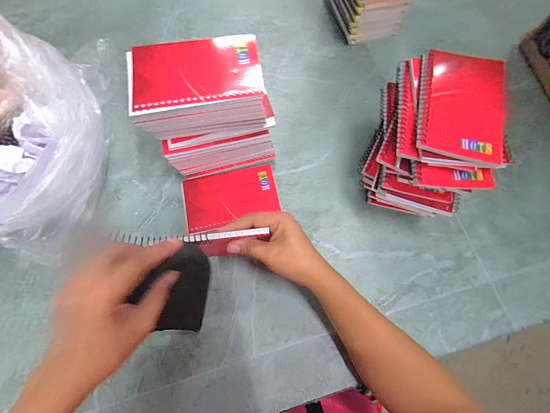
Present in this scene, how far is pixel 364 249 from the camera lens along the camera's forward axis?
1.193 ft

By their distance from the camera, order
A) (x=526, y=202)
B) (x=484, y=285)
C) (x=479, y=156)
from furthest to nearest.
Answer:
1. (x=526, y=202)
2. (x=484, y=285)
3. (x=479, y=156)

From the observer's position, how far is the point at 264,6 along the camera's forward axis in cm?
50.5

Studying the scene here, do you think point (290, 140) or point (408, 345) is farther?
point (290, 140)

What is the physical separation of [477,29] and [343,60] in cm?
30.6

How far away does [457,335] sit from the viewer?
33.4cm

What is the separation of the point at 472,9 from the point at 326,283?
665 millimetres

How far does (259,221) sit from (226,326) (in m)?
0.147

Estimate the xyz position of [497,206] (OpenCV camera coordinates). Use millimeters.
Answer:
(316, 0, 376)

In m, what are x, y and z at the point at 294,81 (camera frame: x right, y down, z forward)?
(0.033, -0.214, 0.452)

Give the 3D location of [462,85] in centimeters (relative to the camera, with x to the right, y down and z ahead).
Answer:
(20.4, -13.1, 28.8)

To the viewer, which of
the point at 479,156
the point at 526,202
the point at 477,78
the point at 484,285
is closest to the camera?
the point at 479,156

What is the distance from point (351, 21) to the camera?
17.57 inches

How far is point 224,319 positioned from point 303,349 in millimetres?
105

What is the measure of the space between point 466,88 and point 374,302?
0.885ft

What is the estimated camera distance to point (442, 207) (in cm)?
31.5

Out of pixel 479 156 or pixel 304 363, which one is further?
pixel 304 363

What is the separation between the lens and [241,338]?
1.078 feet

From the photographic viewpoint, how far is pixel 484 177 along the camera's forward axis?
10.91 inches

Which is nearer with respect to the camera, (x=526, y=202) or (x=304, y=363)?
(x=304, y=363)

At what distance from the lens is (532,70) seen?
456 millimetres

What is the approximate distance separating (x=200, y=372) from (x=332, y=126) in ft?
1.278

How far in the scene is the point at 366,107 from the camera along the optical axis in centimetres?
43.4
